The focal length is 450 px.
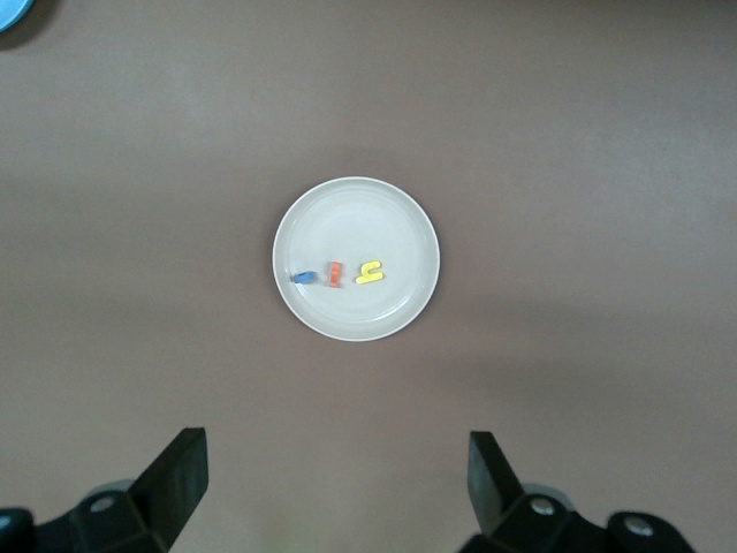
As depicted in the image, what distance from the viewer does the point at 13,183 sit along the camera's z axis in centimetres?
54.4

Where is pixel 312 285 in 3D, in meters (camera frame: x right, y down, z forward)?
(-0.073, 0.008, 0.558)

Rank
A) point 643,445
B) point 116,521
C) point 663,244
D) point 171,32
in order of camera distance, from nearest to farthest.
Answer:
point 116,521 < point 171,32 < point 663,244 < point 643,445

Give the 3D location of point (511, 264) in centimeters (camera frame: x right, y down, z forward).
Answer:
(17.5, -1.7, 55.4)

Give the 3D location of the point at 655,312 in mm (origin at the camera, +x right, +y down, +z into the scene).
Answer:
(362, 44, 562)

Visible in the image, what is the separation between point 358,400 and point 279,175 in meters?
0.307

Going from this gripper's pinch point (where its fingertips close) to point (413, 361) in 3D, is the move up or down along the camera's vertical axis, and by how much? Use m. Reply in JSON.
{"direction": "down", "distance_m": 0.048}

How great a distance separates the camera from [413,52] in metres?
0.506

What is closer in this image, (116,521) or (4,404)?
(116,521)

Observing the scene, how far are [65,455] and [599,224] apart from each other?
0.781 meters

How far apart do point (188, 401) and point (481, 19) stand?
0.600 metres

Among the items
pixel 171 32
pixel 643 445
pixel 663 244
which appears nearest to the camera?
pixel 171 32

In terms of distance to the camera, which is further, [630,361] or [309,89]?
[630,361]

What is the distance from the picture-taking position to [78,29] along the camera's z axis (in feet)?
1.663

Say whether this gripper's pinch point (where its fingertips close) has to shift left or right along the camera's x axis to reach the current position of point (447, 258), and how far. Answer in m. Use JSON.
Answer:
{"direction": "right", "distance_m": 0.105}

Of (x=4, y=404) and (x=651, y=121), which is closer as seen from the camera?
(x=651, y=121)

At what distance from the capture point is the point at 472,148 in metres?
0.526

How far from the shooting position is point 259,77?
0.514 m

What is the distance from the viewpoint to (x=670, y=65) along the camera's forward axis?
1.654 ft

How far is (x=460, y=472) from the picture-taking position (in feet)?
2.012

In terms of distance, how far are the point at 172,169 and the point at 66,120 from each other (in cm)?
13.6

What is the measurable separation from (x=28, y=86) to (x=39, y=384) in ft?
1.248

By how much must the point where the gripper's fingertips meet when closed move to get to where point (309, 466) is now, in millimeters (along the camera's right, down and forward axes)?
(-76, 201, 452)

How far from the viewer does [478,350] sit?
57.7 centimetres

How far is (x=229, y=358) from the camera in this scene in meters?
0.587

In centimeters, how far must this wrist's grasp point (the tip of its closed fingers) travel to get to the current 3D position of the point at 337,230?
39.9

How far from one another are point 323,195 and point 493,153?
0.208 metres
